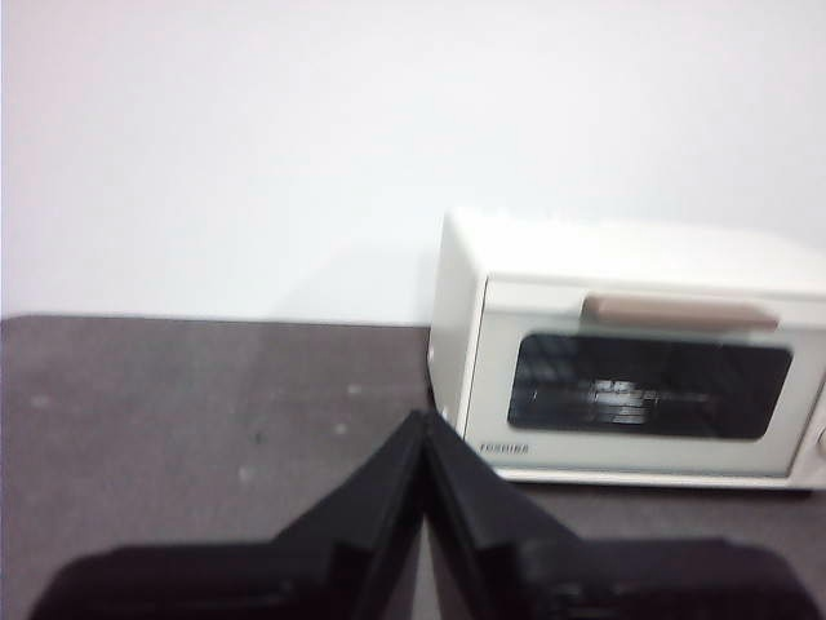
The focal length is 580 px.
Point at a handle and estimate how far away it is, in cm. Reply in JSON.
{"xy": [603, 309], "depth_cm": 41.1}
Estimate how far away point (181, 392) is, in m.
0.597
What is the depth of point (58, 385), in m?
0.583
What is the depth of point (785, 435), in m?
0.498
